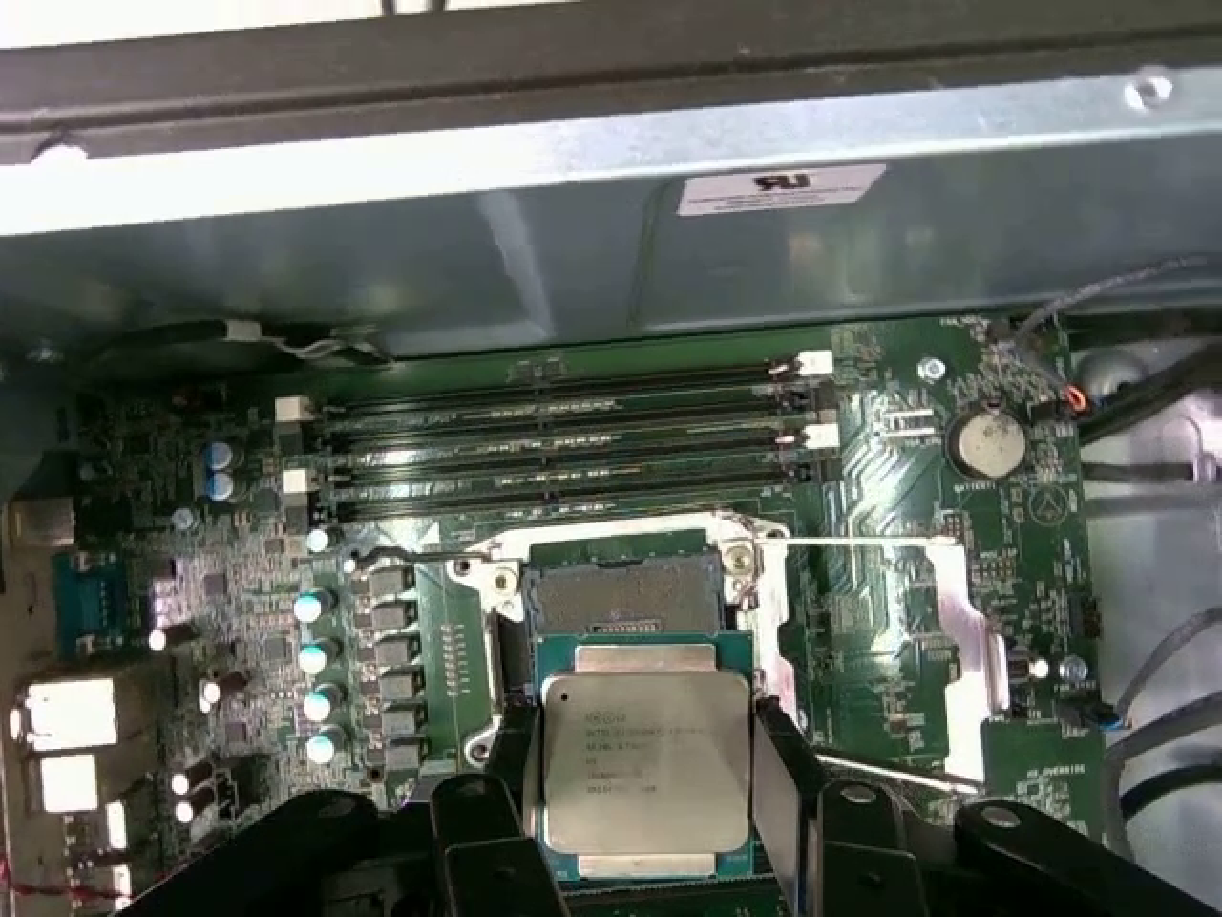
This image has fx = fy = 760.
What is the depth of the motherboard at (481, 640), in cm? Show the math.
Actual span: about 30.2 cm
Edge pixels: (46, 679), (1088, 587)
Apparent span = sqrt((1088 - 46)^2 + (679 - 587)^2) = 1046 px
Distance from the camera = focal length * actual span / apparent span = 760 * 30.2 / 1046 = 21.9 cm
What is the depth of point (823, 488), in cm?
23.0
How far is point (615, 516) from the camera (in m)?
0.228
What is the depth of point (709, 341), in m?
0.227
